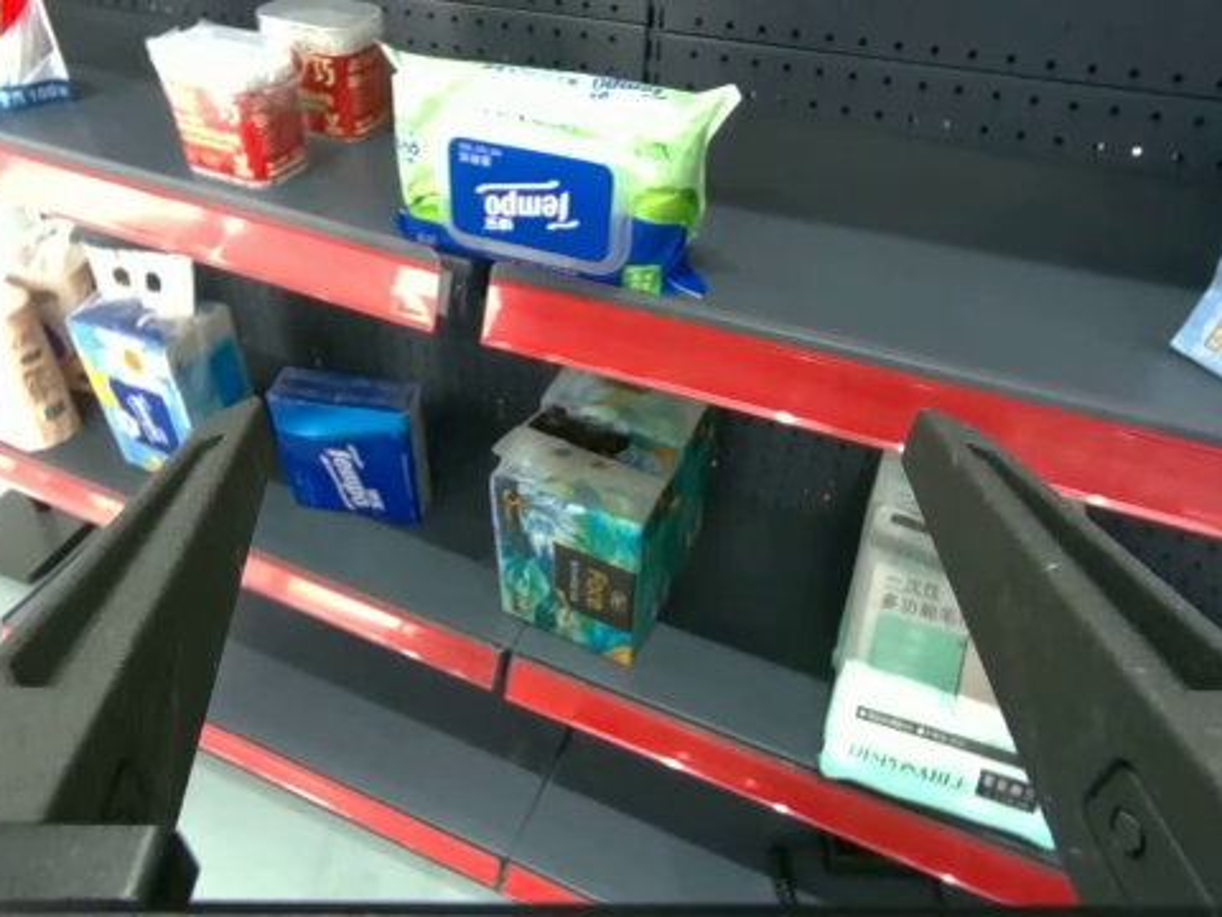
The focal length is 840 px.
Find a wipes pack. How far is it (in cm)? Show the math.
Location: (551, 161)
Opposite edges: (398, 155), (701, 191)
Size in pixels = sqrt((701 - 398)^2 + (191 - 155)^2) = 305 px
Real size: about 17.1 cm
Depth = focal length * real size / size in pixels = 840 * 17.1 / 305 = 47.1 cm
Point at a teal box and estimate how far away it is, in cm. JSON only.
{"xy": [161, 357], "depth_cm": 82.4}
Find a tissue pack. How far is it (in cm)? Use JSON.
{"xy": [347, 424], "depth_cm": 81.1}
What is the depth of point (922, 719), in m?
0.660
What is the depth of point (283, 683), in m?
1.188
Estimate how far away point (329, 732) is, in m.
1.135
